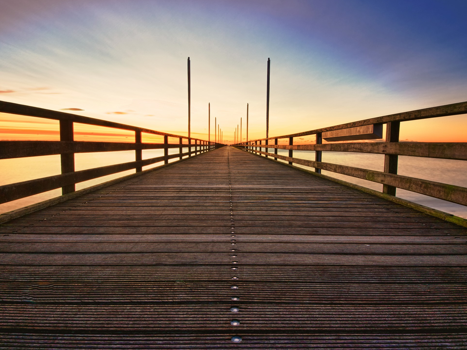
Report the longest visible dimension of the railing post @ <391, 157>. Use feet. Approximately 3.1 feet
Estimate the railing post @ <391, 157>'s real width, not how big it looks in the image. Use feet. Approximately 0.5 feet
